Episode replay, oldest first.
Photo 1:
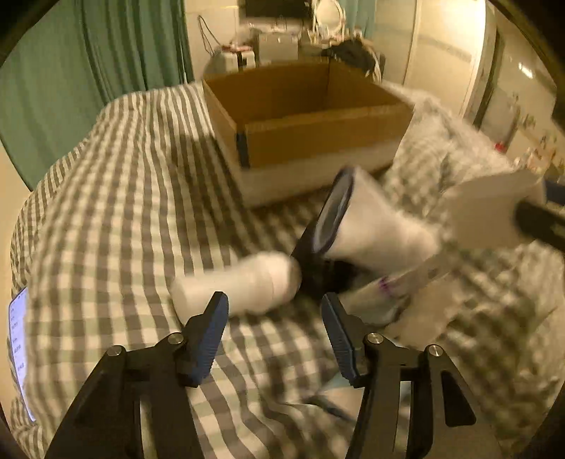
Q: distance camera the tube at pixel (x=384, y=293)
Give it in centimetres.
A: Measured from the camera, the tube at pixel (x=384, y=293) is 14.6 centimetres away.
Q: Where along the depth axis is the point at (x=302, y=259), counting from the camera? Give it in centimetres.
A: The estimated depth of the point at (x=302, y=259) from the camera is 18.2 centimetres.
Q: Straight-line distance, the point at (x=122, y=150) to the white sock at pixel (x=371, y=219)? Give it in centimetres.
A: distance from the point at (x=122, y=150) to the white sock at pixel (x=371, y=219) is roughly 27.3 centimetres
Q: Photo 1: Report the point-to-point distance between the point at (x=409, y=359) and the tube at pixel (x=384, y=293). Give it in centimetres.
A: The Euclidean distance from the point at (x=409, y=359) to the tube at pixel (x=384, y=293) measures 9.0 centimetres.
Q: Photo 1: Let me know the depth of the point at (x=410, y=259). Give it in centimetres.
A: Looking through the camera, the point at (x=410, y=259) is about 14.3 centimetres away.
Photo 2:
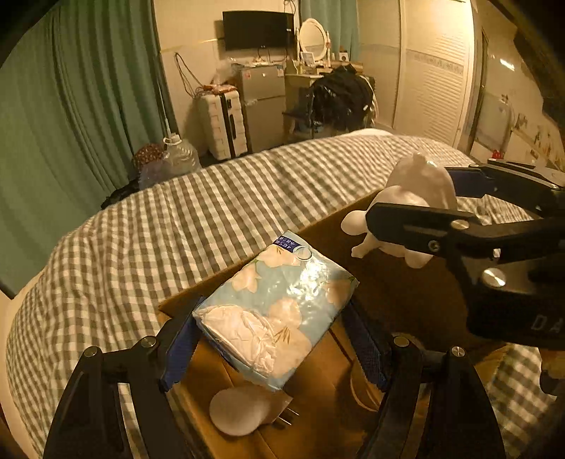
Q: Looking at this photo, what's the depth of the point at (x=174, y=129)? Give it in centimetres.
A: From where the picture was taken, the point at (x=174, y=129) is about 168.1 centimetres away.
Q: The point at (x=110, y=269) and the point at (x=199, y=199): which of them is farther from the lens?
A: Comparing the point at (x=199, y=199) and the point at (x=110, y=269), the more distant object is the point at (x=199, y=199).
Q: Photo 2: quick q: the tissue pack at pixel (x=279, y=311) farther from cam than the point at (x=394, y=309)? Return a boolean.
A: False
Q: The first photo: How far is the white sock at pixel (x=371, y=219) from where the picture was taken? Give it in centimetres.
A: The image puts the white sock at pixel (x=371, y=219) at a depth of 13.8 centimetres.
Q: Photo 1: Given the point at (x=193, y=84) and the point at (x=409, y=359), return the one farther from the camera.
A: When the point at (x=193, y=84) and the point at (x=409, y=359) are compared by camera distance, the farther is the point at (x=193, y=84).
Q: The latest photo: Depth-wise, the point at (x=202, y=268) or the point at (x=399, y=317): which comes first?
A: Depth-wise, of the point at (x=202, y=268) and the point at (x=399, y=317), the nearer is the point at (x=399, y=317).
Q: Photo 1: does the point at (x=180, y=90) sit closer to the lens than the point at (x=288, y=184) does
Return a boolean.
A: False
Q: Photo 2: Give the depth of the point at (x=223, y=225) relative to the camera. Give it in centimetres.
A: As far as I can tell, the point at (x=223, y=225) is 29.0 centimetres from the camera.
